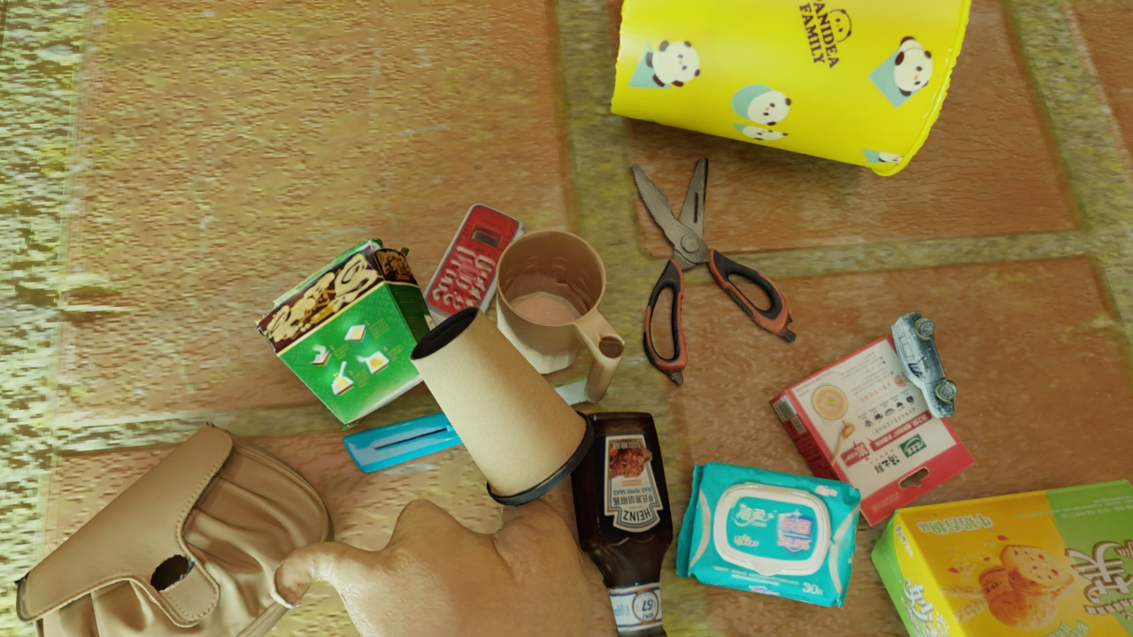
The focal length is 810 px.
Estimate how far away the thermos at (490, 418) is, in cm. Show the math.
Edge pixels: (422, 338), (561, 481)
Actual size parallel to the image plane ≈ 14.5 cm
Size in pixels = √((561 − 422)² + (481 − 338)²) = 199 px
Distance from the camera = focal length × actual size ÷ size in pixels = 810 × 14.5 ÷ 199 = 59.0 cm
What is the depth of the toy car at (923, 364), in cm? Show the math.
Edge pixels: (906, 314), (943, 418)
Actual size parallel to the image plane ≈ 9.0 cm
Size in pixels = √((943 − 906)² + (418 − 314)²) = 110 px
Distance from the camera = focal length × actual size ÷ size in pixels = 810 × 9.0 ÷ 110 = 66.3 cm
